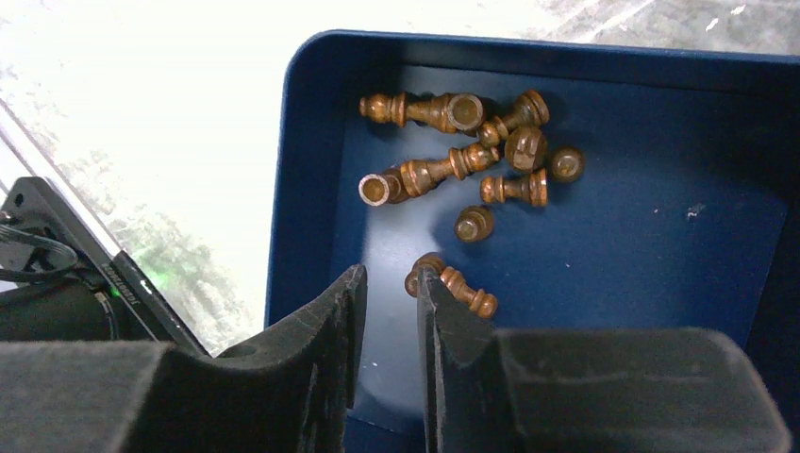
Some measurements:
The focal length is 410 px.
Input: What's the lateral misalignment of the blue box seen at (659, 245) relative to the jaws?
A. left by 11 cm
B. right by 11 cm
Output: B.
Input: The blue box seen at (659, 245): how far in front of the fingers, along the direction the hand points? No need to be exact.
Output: 2 cm
